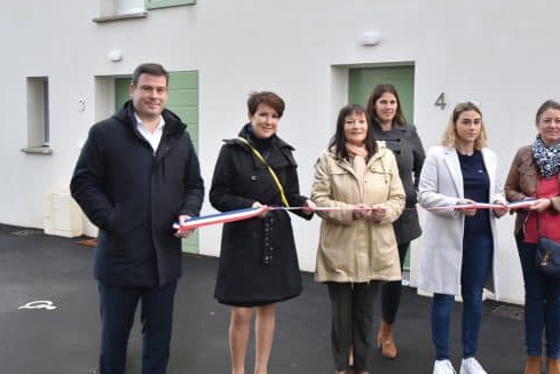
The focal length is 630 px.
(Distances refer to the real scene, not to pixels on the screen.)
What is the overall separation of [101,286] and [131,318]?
25 cm

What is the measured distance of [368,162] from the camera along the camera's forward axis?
3.93 m

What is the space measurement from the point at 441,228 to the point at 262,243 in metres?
1.21

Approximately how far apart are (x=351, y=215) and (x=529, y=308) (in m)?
1.47

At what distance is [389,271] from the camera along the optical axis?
3.91m

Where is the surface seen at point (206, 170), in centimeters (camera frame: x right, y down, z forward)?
(-100, -22, 885)

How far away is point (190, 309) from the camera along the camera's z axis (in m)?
6.28

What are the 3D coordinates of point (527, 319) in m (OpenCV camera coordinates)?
(1.68, 0.91, 4.20)

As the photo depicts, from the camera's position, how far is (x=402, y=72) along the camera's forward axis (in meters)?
7.05

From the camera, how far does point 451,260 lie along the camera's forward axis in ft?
13.4

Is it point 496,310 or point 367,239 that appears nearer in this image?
point 367,239

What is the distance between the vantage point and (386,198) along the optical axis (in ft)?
13.0

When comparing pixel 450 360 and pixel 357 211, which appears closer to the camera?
pixel 357 211

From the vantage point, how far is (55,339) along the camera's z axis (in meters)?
5.49

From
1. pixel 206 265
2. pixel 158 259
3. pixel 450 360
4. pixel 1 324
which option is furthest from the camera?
pixel 206 265

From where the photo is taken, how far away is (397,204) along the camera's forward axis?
12.9 ft

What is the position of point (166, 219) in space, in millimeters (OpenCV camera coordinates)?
(-631, 178, 3616)

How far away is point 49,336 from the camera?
18.2 feet

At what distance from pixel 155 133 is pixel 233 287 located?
101 centimetres

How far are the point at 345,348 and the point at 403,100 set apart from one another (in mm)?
3820

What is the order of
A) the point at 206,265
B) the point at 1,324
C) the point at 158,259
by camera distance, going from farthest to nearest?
1. the point at 206,265
2. the point at 1,324
3. the point at 158,259

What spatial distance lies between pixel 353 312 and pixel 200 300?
2.92 m
